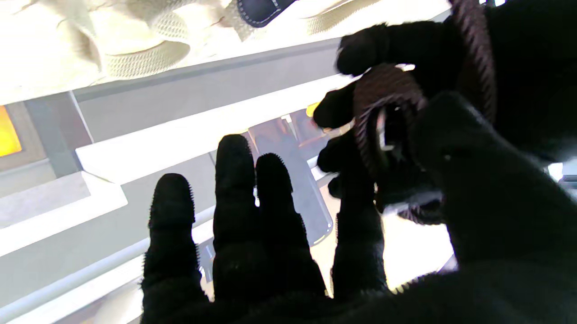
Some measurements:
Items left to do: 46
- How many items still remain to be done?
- 46 items
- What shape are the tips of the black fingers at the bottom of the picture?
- The fingertips are rounded.
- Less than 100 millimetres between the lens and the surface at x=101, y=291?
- no
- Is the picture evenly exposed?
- No, the background is very bright and washed out while the fingers in front are nearly solid black.
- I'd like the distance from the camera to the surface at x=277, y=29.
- 392 millimetres
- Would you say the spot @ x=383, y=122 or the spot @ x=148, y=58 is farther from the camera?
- the spot @ x=148, y=58
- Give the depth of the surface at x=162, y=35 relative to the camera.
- 238 millimetres
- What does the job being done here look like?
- Handling a braided strap or belt
